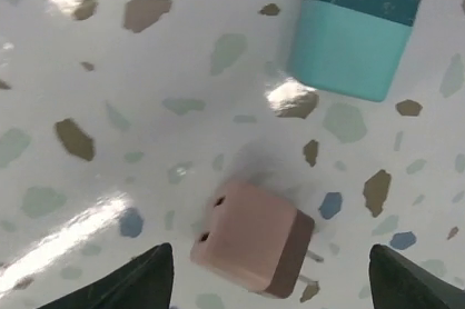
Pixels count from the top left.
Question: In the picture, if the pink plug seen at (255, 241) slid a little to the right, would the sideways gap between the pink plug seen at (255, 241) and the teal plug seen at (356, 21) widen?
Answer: no

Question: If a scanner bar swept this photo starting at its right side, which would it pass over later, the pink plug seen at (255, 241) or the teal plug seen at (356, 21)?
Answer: the pink plug

